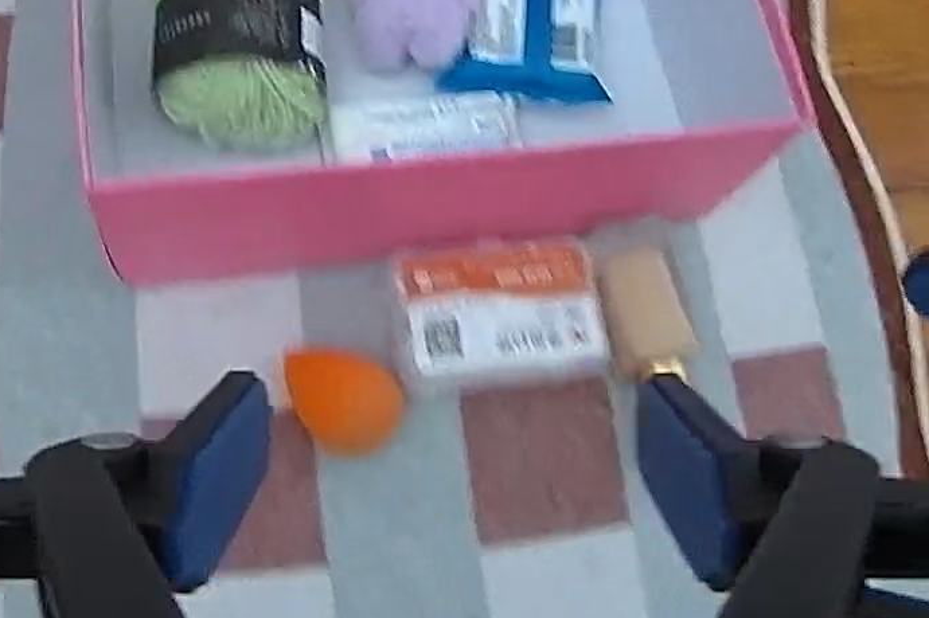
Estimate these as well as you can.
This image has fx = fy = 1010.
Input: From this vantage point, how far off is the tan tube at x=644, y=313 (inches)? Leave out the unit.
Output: 16.7
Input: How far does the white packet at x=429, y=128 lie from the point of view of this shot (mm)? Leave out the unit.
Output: 450
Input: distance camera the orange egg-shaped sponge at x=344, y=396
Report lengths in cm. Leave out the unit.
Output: 38.3
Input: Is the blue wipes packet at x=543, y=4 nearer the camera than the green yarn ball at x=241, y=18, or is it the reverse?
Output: green yarn ball
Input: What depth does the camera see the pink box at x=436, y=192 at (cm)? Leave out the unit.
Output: 37.3
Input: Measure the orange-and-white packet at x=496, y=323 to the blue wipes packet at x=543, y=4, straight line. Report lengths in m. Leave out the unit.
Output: 0.166
